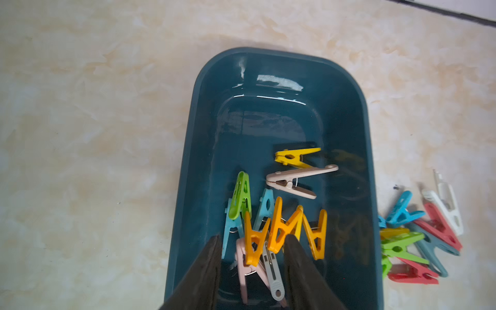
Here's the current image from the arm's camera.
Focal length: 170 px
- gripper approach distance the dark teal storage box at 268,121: 14.1 cm
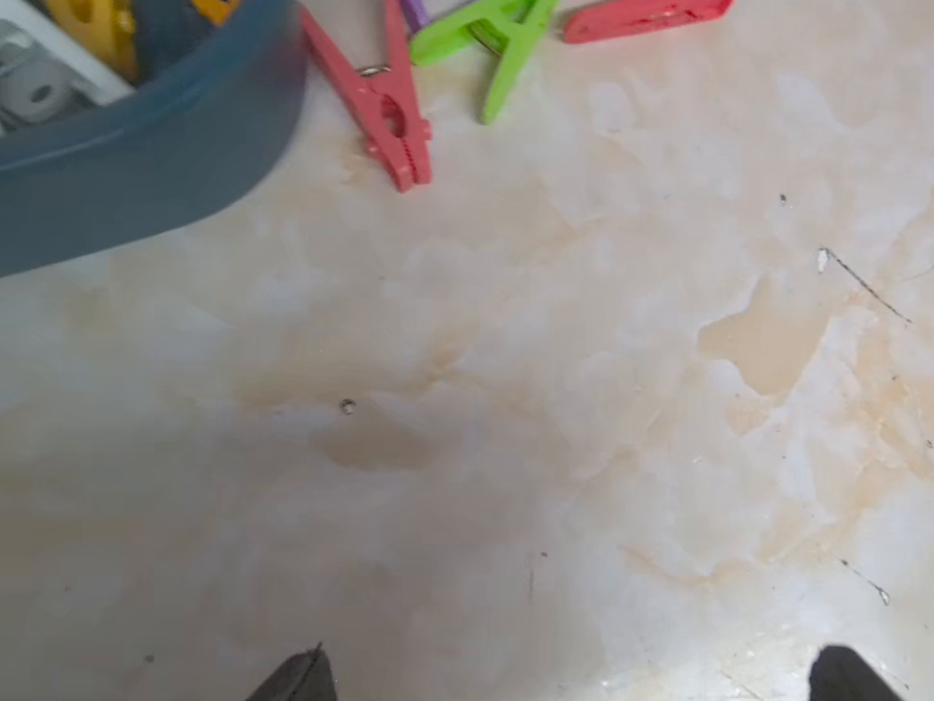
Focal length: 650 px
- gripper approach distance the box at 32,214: 5.4 cm
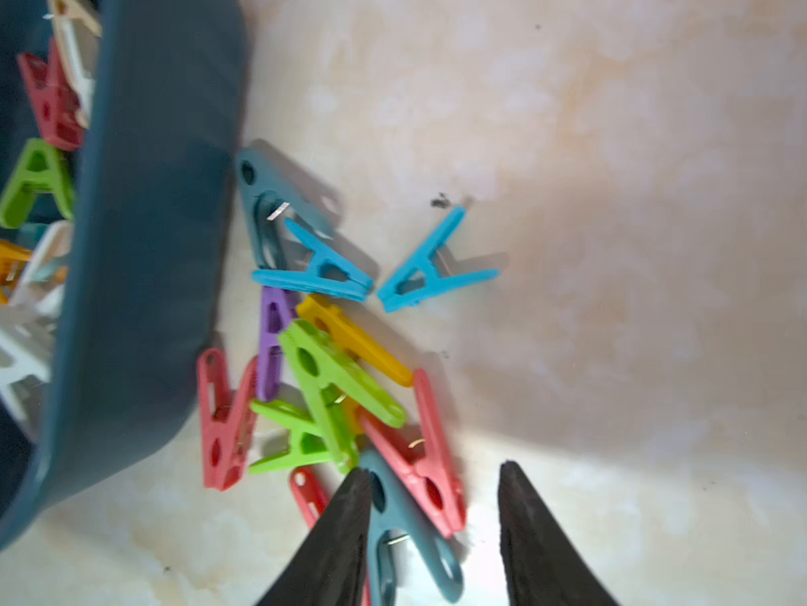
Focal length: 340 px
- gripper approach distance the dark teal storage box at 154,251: 5.1 cm
